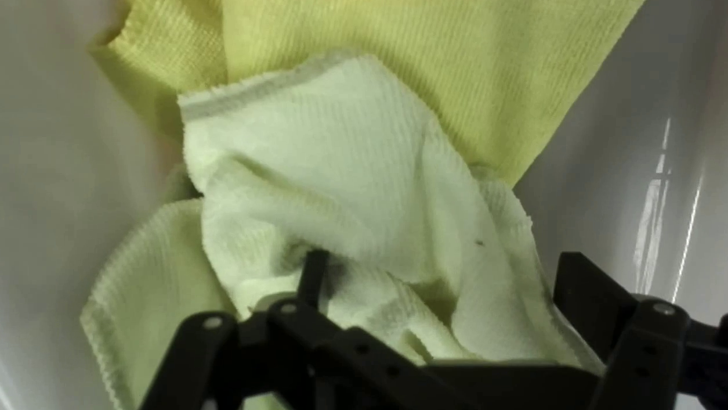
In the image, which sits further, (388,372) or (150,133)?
(150,133)

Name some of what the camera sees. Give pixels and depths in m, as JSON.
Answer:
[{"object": "yellow cloth", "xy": [455, 72], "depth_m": 0.130}, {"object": "whitish-green cloth", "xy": [362, 159], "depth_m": 0.123}]

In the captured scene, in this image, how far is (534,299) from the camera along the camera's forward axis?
14.2 cm

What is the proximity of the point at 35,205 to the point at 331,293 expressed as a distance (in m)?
0.086

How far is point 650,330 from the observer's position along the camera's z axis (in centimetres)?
10.0

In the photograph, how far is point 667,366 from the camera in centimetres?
8.6

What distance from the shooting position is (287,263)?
135 mm

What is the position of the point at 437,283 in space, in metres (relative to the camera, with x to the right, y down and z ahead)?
(0.025, 0.026, 0.142)

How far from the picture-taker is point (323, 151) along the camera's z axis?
123mm

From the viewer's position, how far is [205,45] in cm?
13.1

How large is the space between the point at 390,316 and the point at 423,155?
0.053 meters

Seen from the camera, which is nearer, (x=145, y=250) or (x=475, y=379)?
(x=475, y=379)

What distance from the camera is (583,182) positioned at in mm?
181

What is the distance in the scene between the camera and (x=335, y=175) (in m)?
0.126

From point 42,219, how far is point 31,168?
0.014 m

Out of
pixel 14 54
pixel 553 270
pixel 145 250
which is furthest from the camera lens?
pixel 553 270

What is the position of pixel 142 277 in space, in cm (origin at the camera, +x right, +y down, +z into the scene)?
(-6.9, 2.2, 13.2)

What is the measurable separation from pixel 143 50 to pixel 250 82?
0.036 metres
